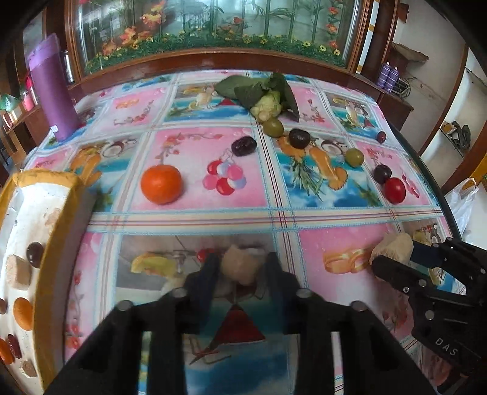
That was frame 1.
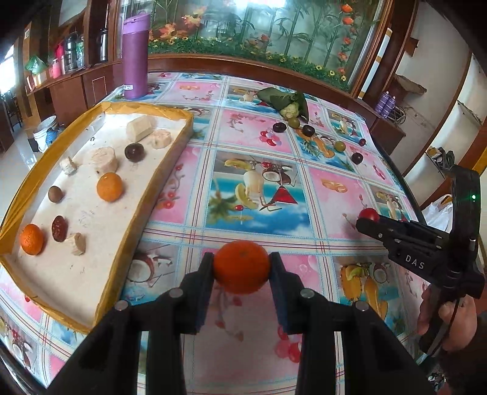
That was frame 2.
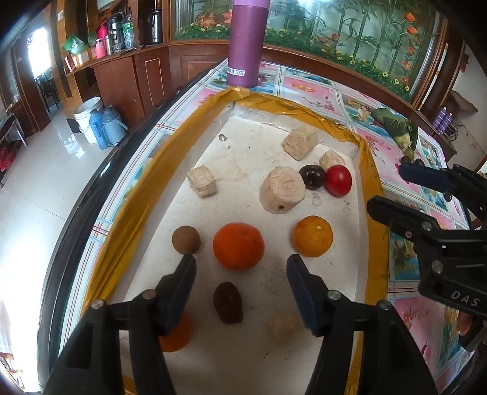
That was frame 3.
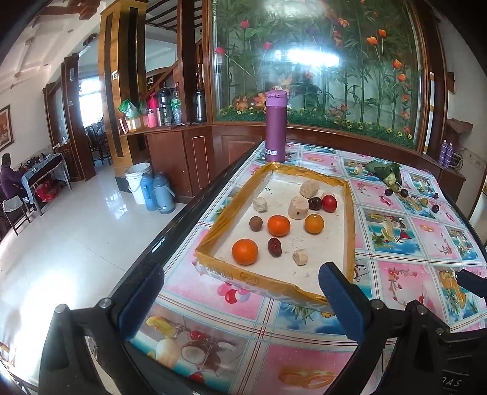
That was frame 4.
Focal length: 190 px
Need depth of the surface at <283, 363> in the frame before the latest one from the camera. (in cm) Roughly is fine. The surface at <283, 363> in the frame before the latest one appears at a camera distance of 10cm.
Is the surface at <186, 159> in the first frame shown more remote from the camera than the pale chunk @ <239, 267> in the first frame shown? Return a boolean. True
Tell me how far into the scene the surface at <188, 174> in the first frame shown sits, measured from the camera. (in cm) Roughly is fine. Relative to the camera, the surface at <188, 174> in the first frame shown sits at a depth of 17cm.
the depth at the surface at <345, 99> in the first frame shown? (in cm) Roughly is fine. The range from the camera to the surface at <345, 99> in the first frame shown is 30cm.
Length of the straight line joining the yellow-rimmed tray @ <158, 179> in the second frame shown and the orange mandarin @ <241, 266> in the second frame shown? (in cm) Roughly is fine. The Euclidean distance from the yellow-rimmed tray @ <158, 179> in the second frame shown to the orange mandarin @ <241, 266> in the second frame shown measures 13cm.
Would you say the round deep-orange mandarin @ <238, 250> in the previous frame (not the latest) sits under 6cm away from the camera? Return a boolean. False
